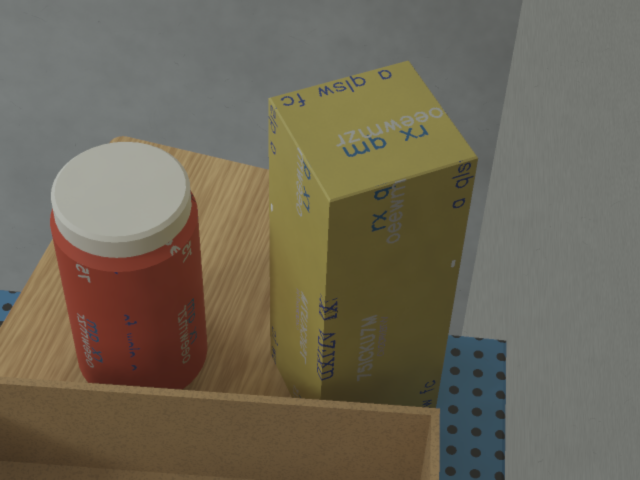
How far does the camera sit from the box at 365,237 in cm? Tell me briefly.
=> Roughly 54.9 centimetres from the viewpoint.
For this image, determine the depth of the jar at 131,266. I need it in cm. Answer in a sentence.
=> It's 59.5 centimetres away.
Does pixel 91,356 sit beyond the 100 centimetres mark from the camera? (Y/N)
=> N
